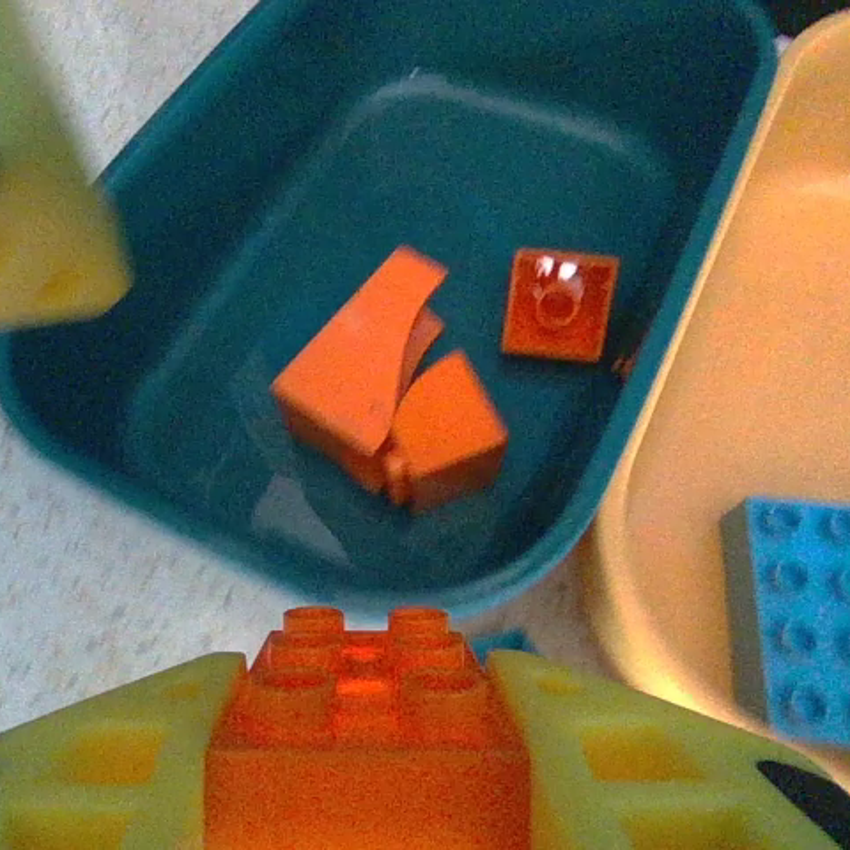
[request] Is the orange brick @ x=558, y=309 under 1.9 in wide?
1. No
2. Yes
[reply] 2.
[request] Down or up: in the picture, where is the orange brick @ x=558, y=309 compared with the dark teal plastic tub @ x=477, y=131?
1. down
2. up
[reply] 1.
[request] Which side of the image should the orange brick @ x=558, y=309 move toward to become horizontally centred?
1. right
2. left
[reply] 2.
